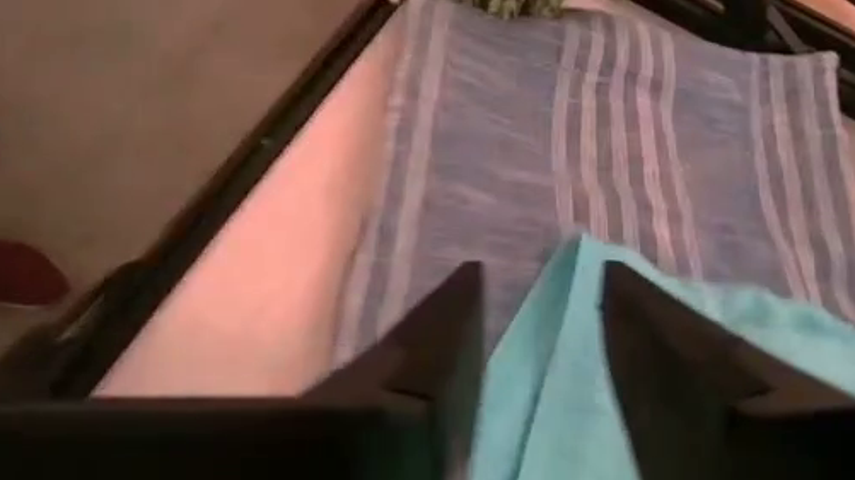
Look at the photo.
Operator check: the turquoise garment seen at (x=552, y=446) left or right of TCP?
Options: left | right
right
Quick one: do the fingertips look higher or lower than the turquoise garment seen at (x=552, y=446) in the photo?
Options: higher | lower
higher
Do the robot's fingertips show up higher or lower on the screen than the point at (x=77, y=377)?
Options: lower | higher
higher
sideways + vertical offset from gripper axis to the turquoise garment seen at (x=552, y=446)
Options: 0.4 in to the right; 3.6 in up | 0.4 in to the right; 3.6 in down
0.4 in to the right; 3.6 in down
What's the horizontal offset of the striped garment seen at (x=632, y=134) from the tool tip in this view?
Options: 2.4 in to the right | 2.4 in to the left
2.4 in to the right
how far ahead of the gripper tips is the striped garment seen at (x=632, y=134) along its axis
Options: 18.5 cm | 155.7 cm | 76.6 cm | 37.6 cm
18.5 cm
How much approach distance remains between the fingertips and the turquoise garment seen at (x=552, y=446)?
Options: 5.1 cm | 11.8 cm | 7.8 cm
5.1 cm
